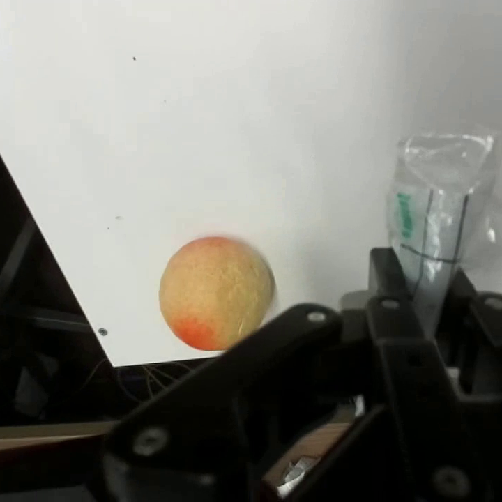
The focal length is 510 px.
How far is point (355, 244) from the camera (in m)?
0.35
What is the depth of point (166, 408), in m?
0.09
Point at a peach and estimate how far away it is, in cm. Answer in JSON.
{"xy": [215, 293], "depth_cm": 31.1}
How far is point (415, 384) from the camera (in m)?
0.09
